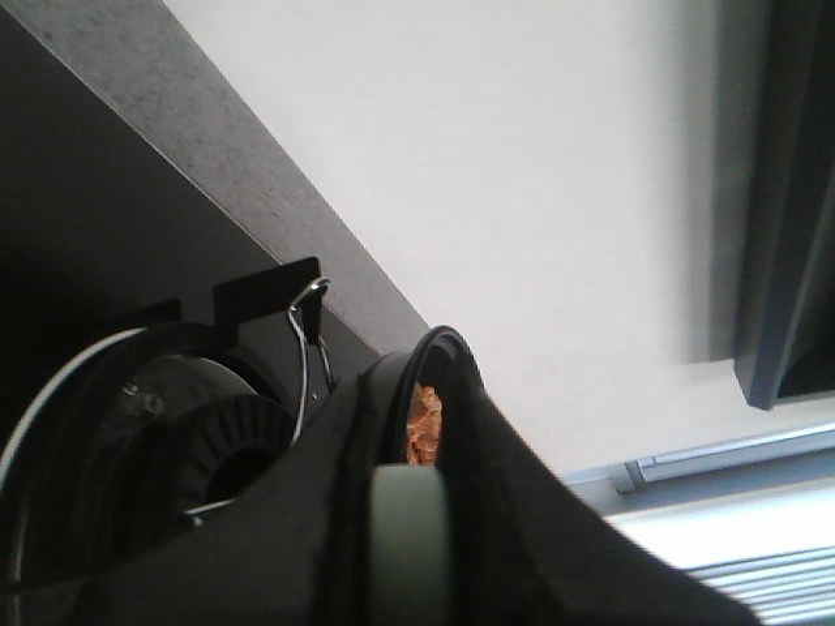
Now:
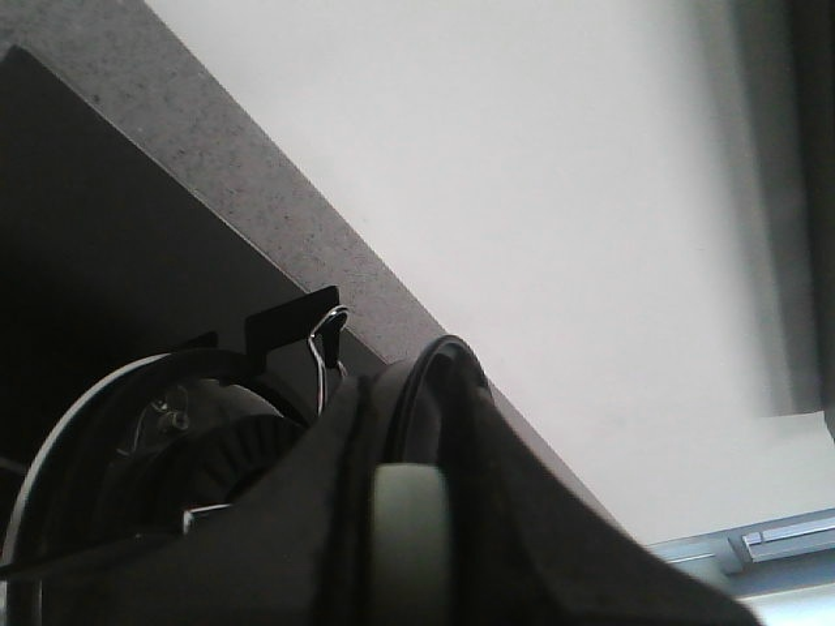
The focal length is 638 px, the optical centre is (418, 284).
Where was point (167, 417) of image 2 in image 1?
[139, 400]
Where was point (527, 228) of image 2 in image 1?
[487, 188]
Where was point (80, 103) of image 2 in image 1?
[30, 44]
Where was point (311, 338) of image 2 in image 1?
[291, 311]
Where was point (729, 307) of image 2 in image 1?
[666, 268]
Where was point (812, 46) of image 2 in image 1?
[787, 32]
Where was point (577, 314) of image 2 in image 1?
[524, 271]
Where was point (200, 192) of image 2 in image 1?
[159, 144]
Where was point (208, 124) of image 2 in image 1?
[164, 65]
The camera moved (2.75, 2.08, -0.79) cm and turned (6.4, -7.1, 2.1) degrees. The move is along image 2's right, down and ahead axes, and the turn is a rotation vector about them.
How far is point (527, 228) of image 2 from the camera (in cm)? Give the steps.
Same point in image 1: (487, 188)
Lens distortion: small
With the camera's turn undone = (487, 188) rotated by (-6.4, 7.1, -2.1) degrees = (565, 255)
Parallax in x = 565 - 527 = 38 px
Pixels from centre = 565 - 418 = 147 px
Depth = (focal length * move right - pixels from centre * move ahead) / parallax = (638 * 2.75 - 147 * (-0.79)) / 38 = (1754.5 - (-116.13)) / 38 = 1870.63 / 38 = 49.2 cm
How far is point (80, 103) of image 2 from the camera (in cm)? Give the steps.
Same point in image 1: (30, 44)
Lens distortion: small
With the camera's turn undone = (30, 44) rotated by (-6.4, 7.1, -2.1) degrees = (135, 146)
Parallax in x = 135 - 80 = 55 px
Pixels from centre = 135 - 418 = -283 px
Depth = (focal length * move right - pixels from centre * move ahead) / parallax = (638 * 2.75 - (-283) * (-0.79)) / 55 = (1754.5 - 223.57) / 55 = 1530.93 / 55 = 27.8 cm
